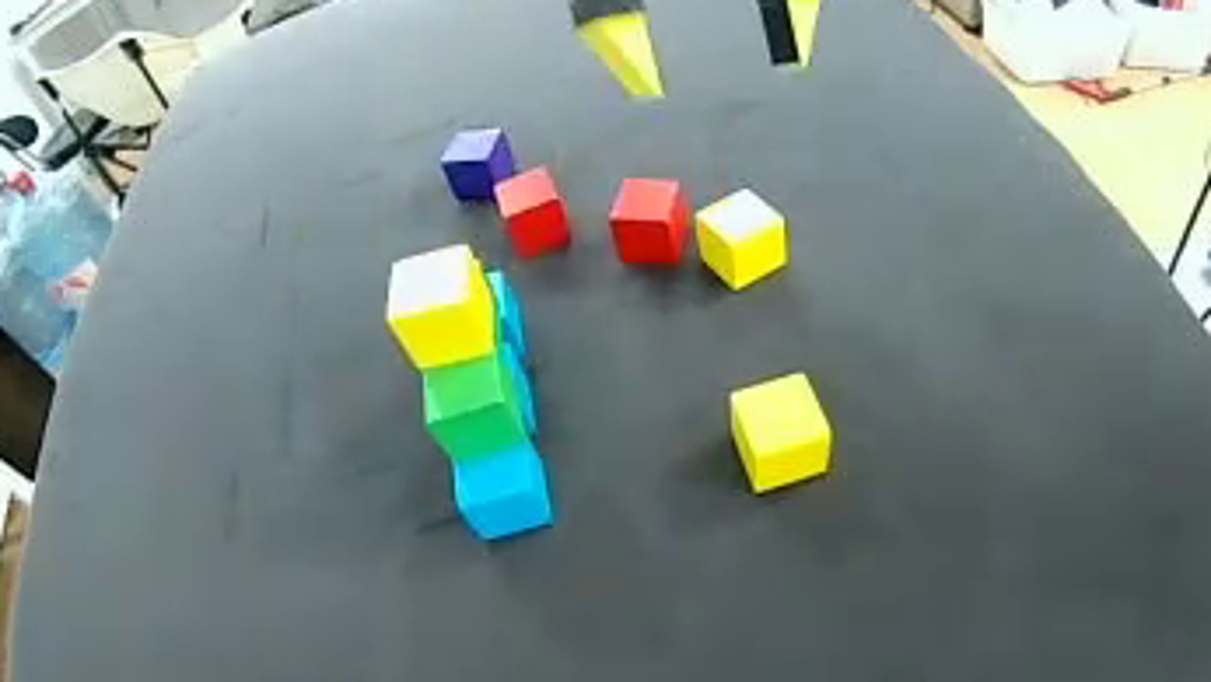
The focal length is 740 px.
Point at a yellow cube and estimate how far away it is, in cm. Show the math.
Pixel: (778, 421)
Endpoints: (764, 381), (798, 481)
Size in the image = √((798 − 764)² + (481 − 381)²) = 106 px
True size ≈ 4.0 cm
Depth = focal length × true size ÷ size in the image = 740 × 4.0 ÷ 106 = 27.9 cm
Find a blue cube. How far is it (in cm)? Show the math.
Pixel: (505, 484)
Endpoints: (461, 505), (546, 483)
Size in the image = √((546 − 461)² + (505 − 483)²) = 88 px
True size ≈ 3.3 cm
Depth = focal length × true size ÷ size in the image = 740 × 3.3 ÷ 88 = 27.8 cm
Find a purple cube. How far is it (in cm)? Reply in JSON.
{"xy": [474, 159], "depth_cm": 38.8}
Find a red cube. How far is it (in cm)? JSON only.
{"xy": [652, 204], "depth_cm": 34.5}
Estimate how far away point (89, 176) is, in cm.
166.0
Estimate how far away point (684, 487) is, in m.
0.30
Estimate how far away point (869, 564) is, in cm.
26.8
